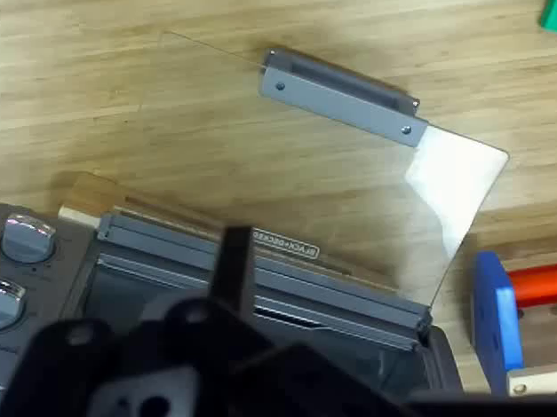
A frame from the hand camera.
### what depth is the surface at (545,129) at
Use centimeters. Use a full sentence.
The range from the camera to the surface at (545,129) is 57 cm.

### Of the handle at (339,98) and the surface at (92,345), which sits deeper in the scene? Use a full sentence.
Between the surface at (92,345) and the handle at (339,98), the one that lies farther from the camera is the handle at (339,98).

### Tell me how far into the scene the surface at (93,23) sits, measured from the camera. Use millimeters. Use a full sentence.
The surface at (93,23) is at a depth of 527 mm.

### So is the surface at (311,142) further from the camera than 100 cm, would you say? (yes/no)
no

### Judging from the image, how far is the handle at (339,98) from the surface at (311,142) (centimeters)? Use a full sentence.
The estimated distance from the surface at (311,142) to the handle at (339,98) is 9 cm.

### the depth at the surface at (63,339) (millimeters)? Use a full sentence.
The distance from the camera to the surface at (63,339) is 108 mm.

